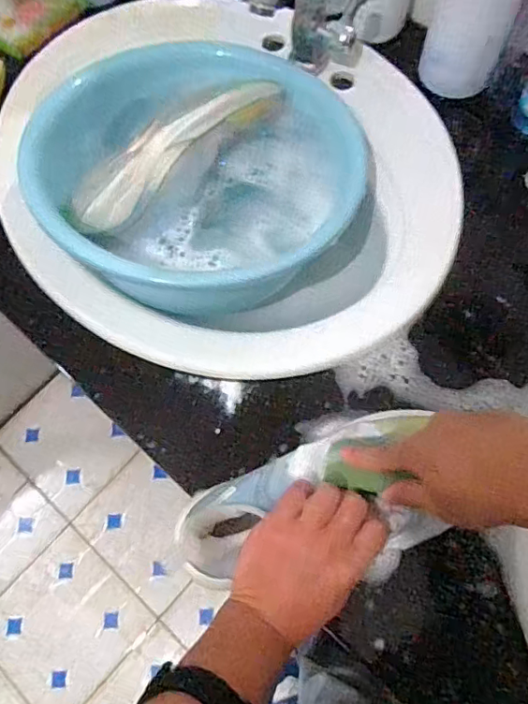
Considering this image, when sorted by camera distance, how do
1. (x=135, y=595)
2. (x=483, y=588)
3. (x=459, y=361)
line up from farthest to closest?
(x=135, y=595) > (x=459, y=361) > (x=483, y=588)

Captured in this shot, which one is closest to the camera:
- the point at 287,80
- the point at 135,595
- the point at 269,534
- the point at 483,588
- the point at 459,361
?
the point at 269,534

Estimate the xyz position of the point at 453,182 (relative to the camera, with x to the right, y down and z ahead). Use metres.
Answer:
(0.195, -0.175, 0.548)

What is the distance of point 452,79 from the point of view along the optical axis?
1.882ft

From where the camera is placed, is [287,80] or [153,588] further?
[153,588]

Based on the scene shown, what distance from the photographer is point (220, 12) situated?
2.211 feet

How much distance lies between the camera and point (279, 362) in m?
0.52

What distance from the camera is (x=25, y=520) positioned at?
1253 millimetres

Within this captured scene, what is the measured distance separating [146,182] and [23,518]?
3.349 ft

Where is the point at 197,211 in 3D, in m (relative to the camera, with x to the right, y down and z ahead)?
(-0.070, -0.148, 0.560)

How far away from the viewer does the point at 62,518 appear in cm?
125.1

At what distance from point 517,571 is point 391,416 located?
0.16m

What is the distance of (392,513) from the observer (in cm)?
42.6

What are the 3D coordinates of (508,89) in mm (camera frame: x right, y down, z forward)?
(261, -280, 567)

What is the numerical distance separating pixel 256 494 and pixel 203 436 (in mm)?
102

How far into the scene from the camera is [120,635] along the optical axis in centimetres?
115.3

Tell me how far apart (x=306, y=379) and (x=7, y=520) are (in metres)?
1.05

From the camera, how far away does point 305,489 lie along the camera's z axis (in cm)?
40.9

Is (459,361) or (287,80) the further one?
(287,80)

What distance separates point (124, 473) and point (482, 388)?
3.121 ft

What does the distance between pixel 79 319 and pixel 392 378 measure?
0.32 metres

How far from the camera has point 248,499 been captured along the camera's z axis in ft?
1.39

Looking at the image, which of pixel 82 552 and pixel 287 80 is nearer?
pixel 287 80
